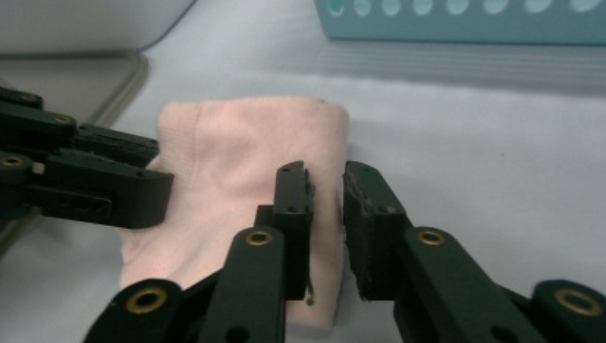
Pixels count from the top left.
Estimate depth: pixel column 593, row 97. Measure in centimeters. 12.3 centimeters from the camera.
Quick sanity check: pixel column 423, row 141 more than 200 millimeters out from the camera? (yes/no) No.
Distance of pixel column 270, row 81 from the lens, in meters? Pixel column 270, row 81 sits about 0.185 meters away.
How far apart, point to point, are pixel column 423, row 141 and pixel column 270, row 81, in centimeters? I get 9.5 centimeters.
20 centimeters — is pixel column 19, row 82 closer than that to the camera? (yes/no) No.
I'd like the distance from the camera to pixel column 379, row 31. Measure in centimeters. It's 17.1 centimeters away.
